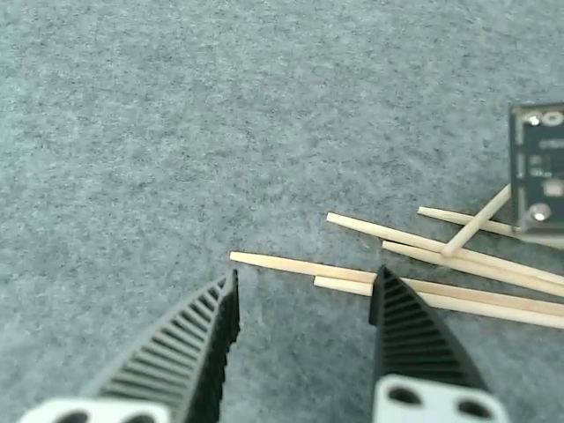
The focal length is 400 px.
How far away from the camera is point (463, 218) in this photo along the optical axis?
0.20 metres

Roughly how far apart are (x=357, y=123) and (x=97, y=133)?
0.488ft

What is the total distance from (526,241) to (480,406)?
156mm

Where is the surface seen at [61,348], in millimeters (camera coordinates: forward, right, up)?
(171, -94, -59)

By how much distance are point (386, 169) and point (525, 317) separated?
0.316 ft

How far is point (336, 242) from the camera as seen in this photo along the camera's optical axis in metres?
0.20

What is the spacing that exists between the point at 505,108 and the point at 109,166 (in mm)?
233

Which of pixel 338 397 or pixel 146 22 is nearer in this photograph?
pixel 338 397

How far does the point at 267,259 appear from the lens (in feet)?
0.63

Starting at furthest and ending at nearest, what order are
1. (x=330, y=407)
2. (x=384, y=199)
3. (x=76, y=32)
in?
(x=76, y=32) → (x=384, y=199) → (x=330, y=407)

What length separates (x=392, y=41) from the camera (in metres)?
0.27

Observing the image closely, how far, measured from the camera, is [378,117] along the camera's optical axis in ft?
0.77

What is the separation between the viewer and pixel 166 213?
0.20 m

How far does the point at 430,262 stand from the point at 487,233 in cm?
3.6

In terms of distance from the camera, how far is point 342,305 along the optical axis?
7.20 inches

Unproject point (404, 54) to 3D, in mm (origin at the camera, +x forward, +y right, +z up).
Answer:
(261, 81, 103)

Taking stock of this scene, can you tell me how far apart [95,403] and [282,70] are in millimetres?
219

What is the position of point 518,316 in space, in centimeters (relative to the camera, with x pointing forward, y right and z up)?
(18.1, 10.8, -4.8)

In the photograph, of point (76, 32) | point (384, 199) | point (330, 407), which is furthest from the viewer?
point (76, 32)

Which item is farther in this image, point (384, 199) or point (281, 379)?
point (384, 199)

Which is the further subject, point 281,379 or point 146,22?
point 146,22

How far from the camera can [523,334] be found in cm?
17.9

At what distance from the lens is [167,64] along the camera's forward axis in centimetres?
25.2
